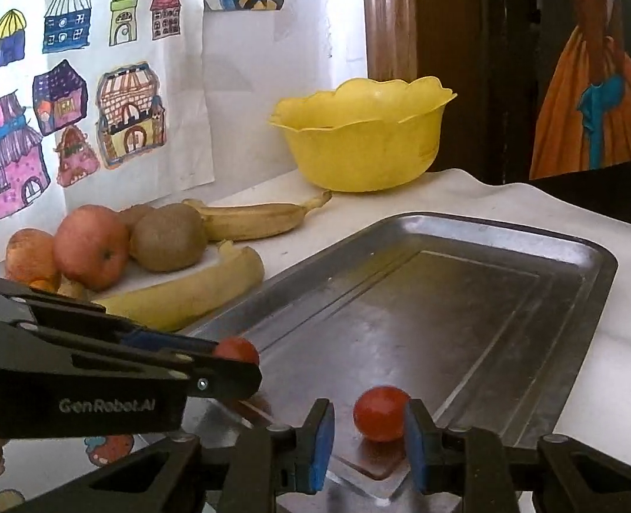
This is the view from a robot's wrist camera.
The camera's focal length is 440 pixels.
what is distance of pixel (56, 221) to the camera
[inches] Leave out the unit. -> 14.7
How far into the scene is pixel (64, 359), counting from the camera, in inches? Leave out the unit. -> 4.0
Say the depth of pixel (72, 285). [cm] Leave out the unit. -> 30.8
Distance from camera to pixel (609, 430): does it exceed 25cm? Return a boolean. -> false
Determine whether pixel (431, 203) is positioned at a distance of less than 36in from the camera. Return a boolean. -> true
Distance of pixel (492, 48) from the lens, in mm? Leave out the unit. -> 652
